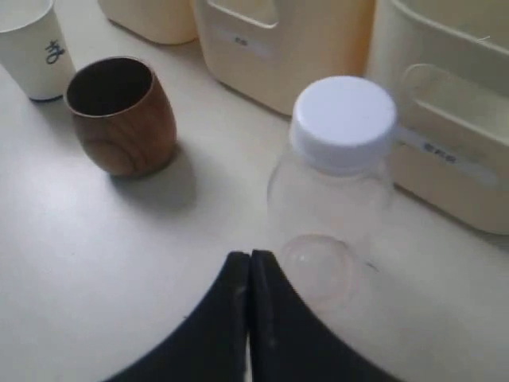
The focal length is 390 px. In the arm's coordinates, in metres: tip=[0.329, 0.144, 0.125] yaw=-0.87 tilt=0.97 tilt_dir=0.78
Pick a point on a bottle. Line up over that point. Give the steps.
Bottle: at (342, 159)
Going straight down, the gripper lands at: (273, 365)
Offset right in the image ≈ 0.034 m
Offset up in the image ≈ 0.046 m
Image right, in the arm's axes = (cos(yaw), sin(yaw)) = (cos(-0.87), sin(-0.87)) = (0.645, -0.764)
Image up, in the arm's axes = (-sin(yaw), cos(yaw)) = (0.764, 0.645)
Move = offset right × image right + offset up × image up = 0.034 × (0.645, -0.764) + 0.046 × (0.764, 0.645) = (0.057, 0.004) m
Goal = tip + move = (0.329, 0.144) + (0.057, 0.004) = (0.386, 0.148) m
Distance to move = √(0.057² + 0.004²) = 0.057 m
Lined up to begin with (within 0.02 m)? 0.057 ≥ 0.02, so no
